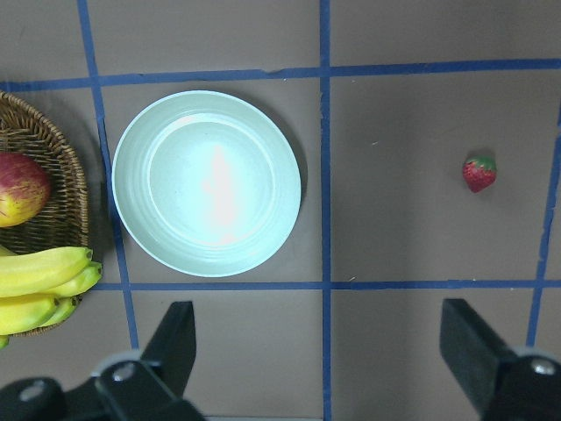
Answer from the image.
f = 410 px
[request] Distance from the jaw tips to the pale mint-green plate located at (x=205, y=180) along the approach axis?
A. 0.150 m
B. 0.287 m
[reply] B. 0.287 m
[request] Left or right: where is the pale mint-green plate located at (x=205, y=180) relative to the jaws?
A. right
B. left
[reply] B. left
